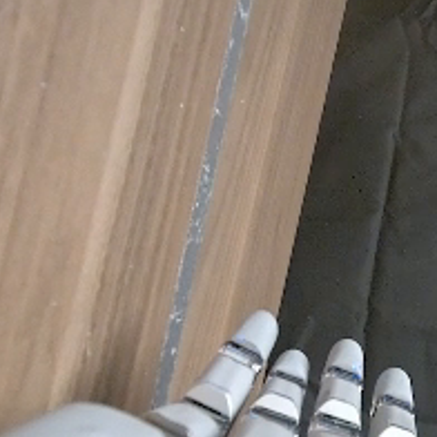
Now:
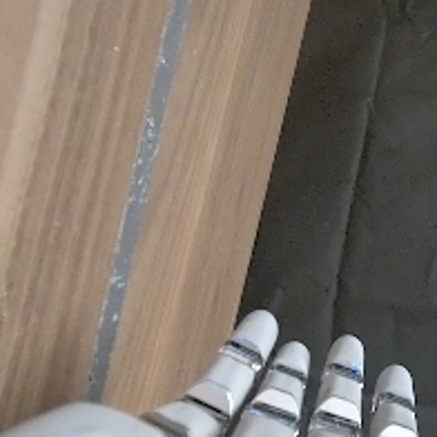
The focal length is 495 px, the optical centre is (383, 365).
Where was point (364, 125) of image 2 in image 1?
[391, 156]
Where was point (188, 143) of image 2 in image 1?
[235, 184]
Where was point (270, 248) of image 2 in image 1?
[303, 277]
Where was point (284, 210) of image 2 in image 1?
[315, 240]
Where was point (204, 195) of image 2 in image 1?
[247, 230]
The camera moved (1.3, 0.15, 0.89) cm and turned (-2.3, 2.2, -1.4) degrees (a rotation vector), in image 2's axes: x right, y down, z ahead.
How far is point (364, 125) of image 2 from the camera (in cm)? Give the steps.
In image 1: (391, 156)
Lens distortion: small, but non-square pixels can throw off triangulation
Depth ≈ 50.2 cm
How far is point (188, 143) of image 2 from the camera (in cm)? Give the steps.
In image 1: (235, 184)
Lens distortion: small, but non-square pixels can throw off triangulation
Depth ≈ 27.3 cm
